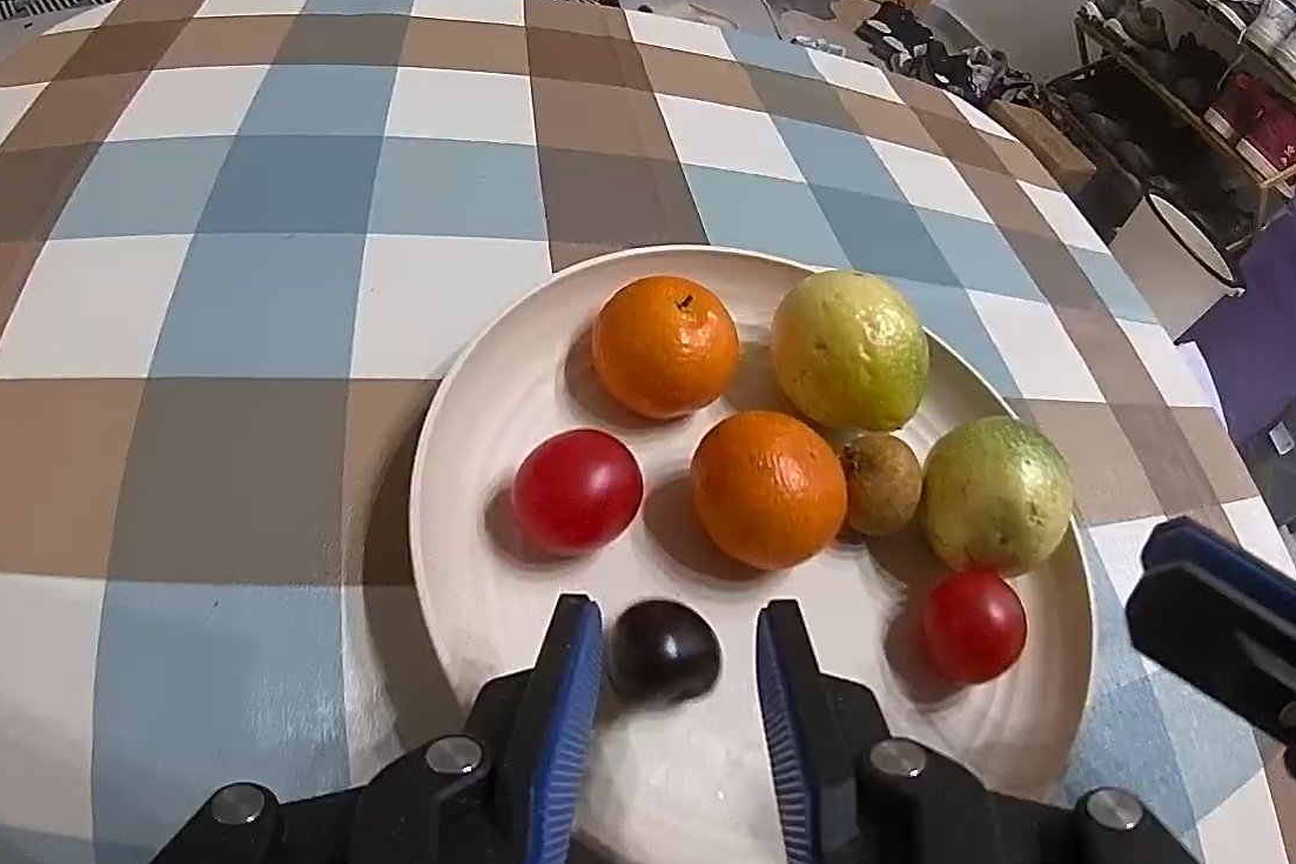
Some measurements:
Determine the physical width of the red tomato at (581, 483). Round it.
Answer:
4 cm
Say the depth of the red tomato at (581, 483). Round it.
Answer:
19 cm
